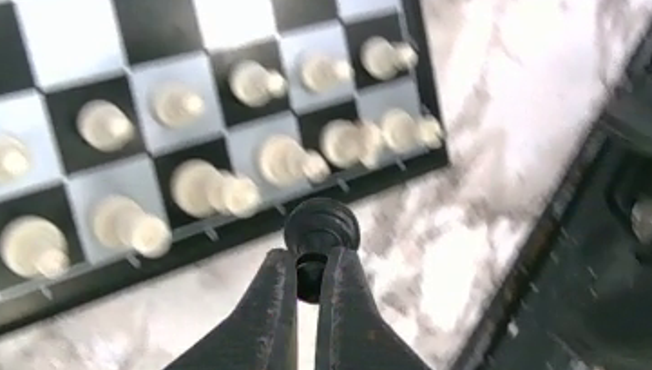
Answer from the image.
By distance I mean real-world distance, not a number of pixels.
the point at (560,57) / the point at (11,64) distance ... 0.29 m
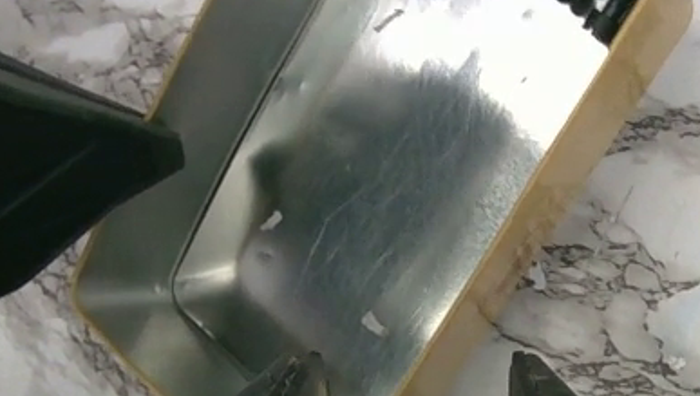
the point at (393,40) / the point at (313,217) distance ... 0.07 m
